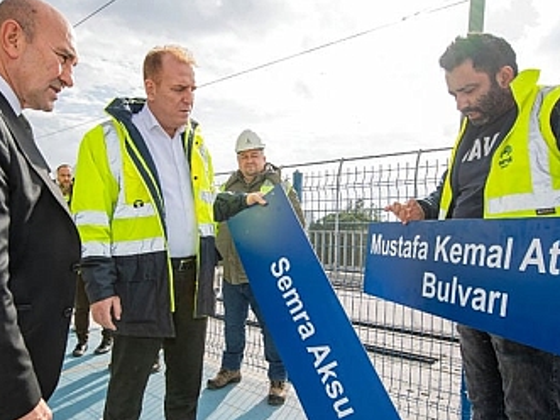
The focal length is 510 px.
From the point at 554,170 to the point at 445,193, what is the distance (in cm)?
60

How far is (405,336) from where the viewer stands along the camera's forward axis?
6689 millimetres

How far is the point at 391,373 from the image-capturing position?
178 inches

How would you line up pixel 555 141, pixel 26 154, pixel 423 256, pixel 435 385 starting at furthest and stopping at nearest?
pixel 435 385, pixel 423 256, pixel 555 141, pixel 26 154

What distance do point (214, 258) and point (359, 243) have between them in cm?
187

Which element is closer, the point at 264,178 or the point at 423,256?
the point at 423,256

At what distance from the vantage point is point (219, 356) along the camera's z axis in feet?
16.6

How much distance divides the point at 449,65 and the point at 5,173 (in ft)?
5.41

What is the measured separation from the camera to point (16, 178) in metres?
1.23

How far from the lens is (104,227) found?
7.00 ft

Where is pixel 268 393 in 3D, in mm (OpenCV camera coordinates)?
(-100, 1432, 3861)

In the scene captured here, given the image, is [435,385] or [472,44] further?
[435,385]

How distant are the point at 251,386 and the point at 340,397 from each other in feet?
7.57

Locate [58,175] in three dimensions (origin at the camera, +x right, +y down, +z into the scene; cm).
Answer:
(-291, -45, 645)

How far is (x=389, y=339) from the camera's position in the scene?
20.9ft

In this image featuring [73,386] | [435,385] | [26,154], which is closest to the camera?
[26,154]

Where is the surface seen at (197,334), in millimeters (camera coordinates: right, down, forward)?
(-421, 626, 2481)

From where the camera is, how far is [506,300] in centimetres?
161

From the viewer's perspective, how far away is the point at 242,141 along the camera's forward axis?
4.17 meters

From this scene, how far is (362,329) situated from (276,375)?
331cm

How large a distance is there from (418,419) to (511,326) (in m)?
2.29

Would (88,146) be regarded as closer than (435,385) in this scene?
Yes

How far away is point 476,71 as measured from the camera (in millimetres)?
2012
